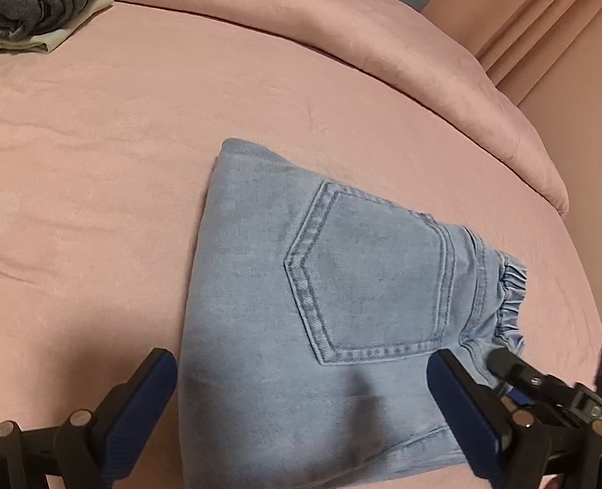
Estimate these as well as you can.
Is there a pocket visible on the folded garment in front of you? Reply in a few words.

Yes, there is.

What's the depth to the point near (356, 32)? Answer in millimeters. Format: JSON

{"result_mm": 378}

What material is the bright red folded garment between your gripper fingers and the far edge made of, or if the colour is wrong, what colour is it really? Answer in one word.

Blue

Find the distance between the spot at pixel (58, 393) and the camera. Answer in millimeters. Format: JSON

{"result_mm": 88}

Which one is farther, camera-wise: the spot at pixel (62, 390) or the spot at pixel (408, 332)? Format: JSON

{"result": "spot at pixel (408, 332)"}

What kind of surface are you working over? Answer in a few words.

A pink fabric-covered surface, like a bed

